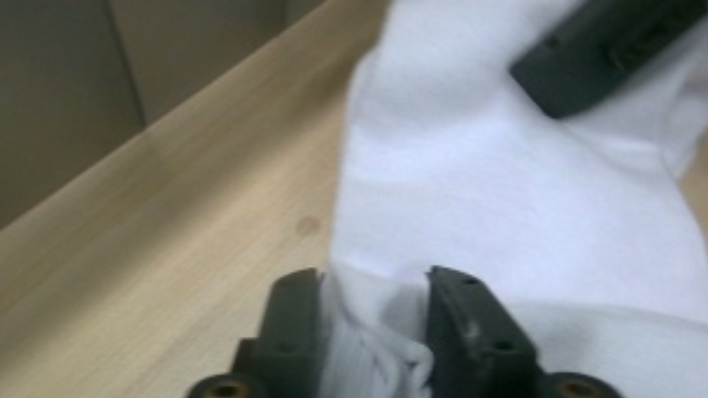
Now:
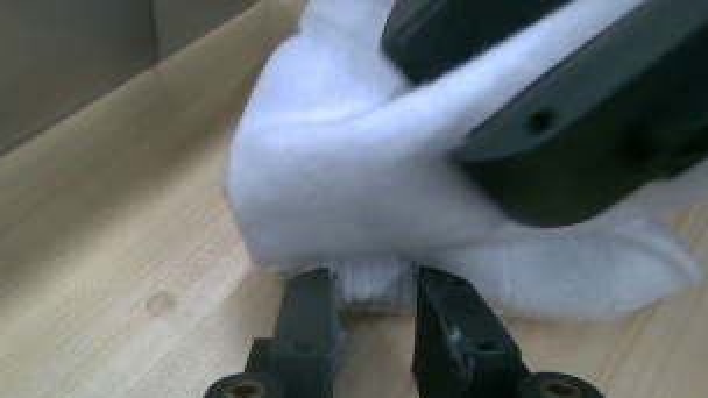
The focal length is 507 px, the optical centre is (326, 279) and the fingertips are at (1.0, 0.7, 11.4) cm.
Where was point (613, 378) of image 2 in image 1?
out of view
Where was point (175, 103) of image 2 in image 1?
[302, 63]
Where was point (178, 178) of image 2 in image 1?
[310, 126]
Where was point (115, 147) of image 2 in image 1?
[255, 103]
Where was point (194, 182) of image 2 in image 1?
[325, 129]
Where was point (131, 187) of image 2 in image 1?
[273, 134]
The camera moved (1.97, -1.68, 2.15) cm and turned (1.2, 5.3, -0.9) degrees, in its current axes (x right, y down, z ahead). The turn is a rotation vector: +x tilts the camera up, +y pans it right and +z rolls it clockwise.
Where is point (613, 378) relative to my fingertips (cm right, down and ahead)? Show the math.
Same point in image 1: out of view, so can't triangulate
Depth by eye ≈ 12.2 cm
Right of the camera = (x - centre x) × depth / focal length = (613 - 326) × 12.2 / 507 = 6.9 cm
Down from the camera = (y - centre y) × depth / focal length = (378 - 279) × 12.2 / 507 = 2.4 cm
From the fingertips = (right, down, depth) - fingertips = (6.9, 2.4, 12.2) - (1.0, 0.7, 11.4) = (5.9, 1.7, 0.8) cm
Would closing now pinch that exact spot? no
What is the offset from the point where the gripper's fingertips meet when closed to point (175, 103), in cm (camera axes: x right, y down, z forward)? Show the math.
Same point in image 1: (302, 63)
Lens distortion: small
With the camera's turn undone = (302, 63) rotated by (-1.2, -5.3, 0.9) degrees = (258, 73)
Disparity in x = 258 - 175 = 83 px
Pixels from centre = 258 - 326 = -68 px
Depth = (focal length × move right - pixels from centre × move ahead) / disparity = (507 × 1.97 - (-68) × 2.15) / 83 = (998.79 - (-146.2)) / 83 = 1144.99 / 83 = 13.8 cm
Right of the camera = (x - centre x) × depth / focal length = (175 - 326) × 13.8 / 507 = -4.1 cm
Down from the camera = (y - centre y) × depth / focal length = (103 - 279) × 13.8 / 507 = -4.8 cm
From the fingertips = (right, down, depth) - fingertips = (-4.1, -4.8, 13.8) - (1.0, 0.7, 11.4) = (-5.1, -5.5, 2.4) cm
Would closing now pinch that exact spot? no
